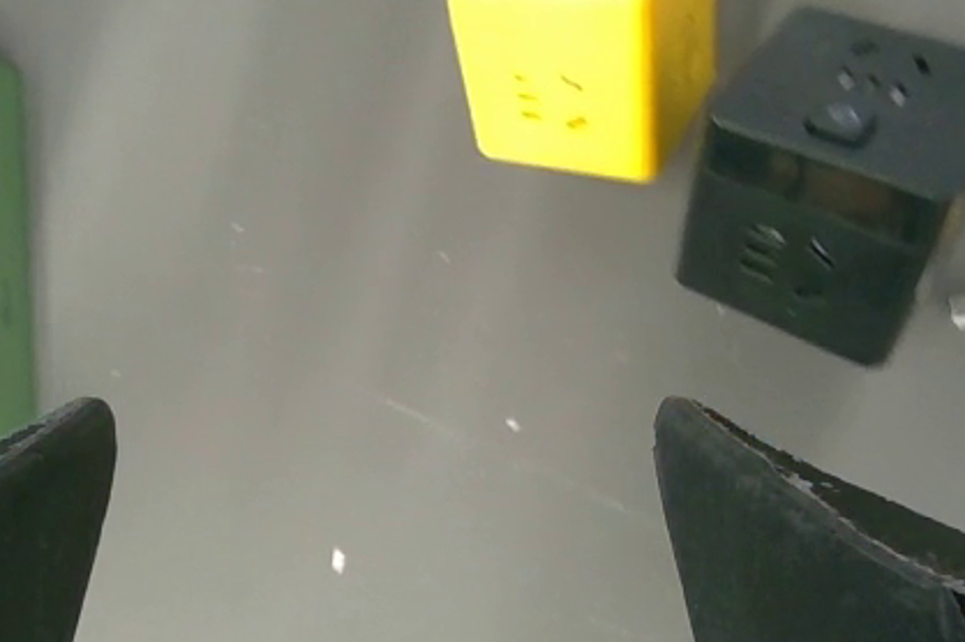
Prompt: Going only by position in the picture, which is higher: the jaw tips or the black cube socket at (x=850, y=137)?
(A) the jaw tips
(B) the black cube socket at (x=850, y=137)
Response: (B) the black cube socket at (x=850, y=137)

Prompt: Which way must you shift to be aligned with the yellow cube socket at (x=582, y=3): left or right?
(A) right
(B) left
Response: (A) right

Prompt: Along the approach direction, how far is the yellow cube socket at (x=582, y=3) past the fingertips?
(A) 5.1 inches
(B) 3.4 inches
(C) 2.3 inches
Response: (A) 5.1 inches

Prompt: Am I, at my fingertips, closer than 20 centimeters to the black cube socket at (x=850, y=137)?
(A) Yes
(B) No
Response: (A) Yes

